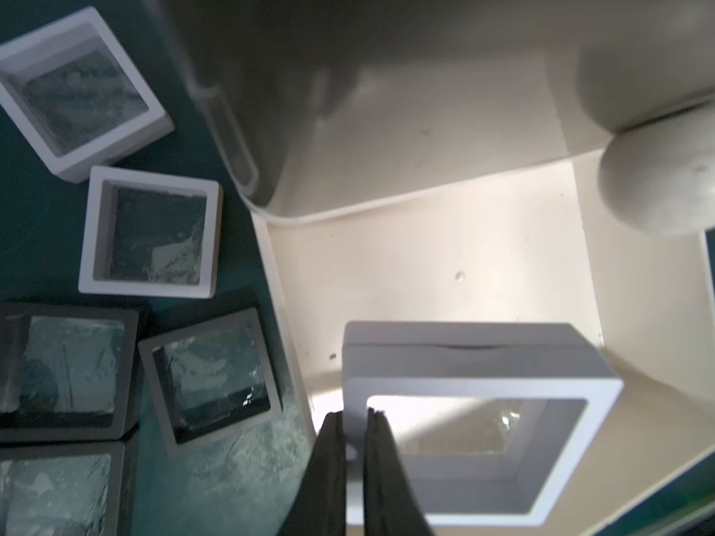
From the camera, how far is the spot at pixel (202, 199)? Round it. Reply in plain English.

About 19 cm from the camera.

Need depth of the spot at pixel (234, 325) from the camera. Round it. Reply in plain English.

It's roughly 20 cm from the lens.

What's the depth of the spot at pixel (380, 491) in this frame? Round it. Reply in plain English.

It's 7 cm away.

Less than 40 cm between the lens and the spot at pixel (459, 288)? (yes/no)

yes

The spot at pixel (372, 503) — depth? Round it. Reply in plain English.

It's 7 cm away.

How far is the spot at pixel (298, 502) from me, looking through this camera? Round it. Reply in plain English.

The camera is 6 cm from the spot at pixel (298, 502).

Depth to the spot at pixel (103, 355), please. Round it. Reply in plain English.

Close to 18 cm.

